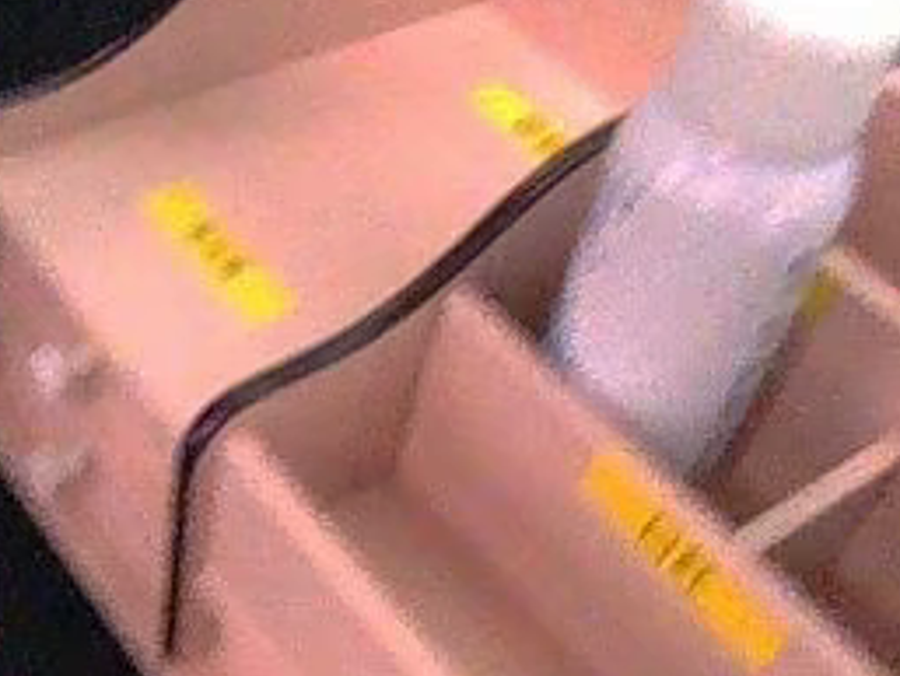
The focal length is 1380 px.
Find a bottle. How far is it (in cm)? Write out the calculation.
Location: (730, 173)
Opposite edges: (621, 132), (831, 237)
Size in pixels = √((831 - 621)² + (237 - 132)²) = 235 px
Actual size ≈ 4.2 cm
Distance from the camera = focal length · actual size / size in pixels = 1380 · 4.2 / 235 = 24.7 cm
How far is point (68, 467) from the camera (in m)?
0.35
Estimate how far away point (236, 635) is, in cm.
31.8
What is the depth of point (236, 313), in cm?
31.3
